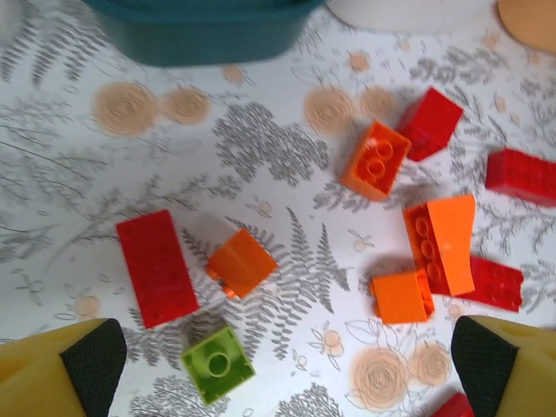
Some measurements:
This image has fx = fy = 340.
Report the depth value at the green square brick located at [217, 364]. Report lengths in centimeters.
19.1
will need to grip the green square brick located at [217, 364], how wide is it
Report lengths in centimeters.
3.1
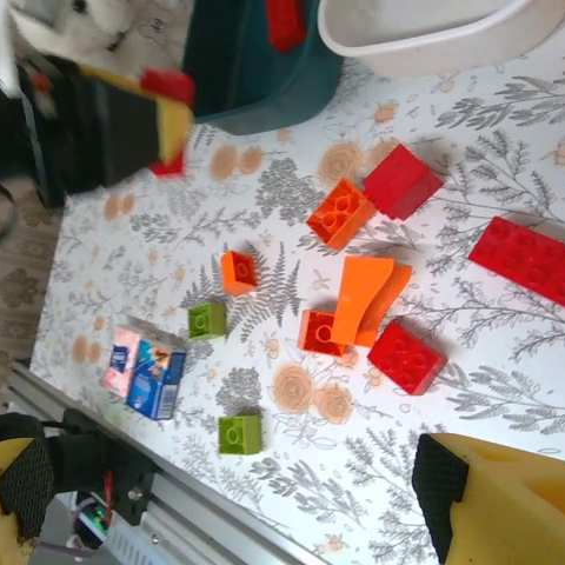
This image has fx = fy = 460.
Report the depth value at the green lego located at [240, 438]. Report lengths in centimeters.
39.3
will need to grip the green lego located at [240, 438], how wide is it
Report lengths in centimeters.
3.7
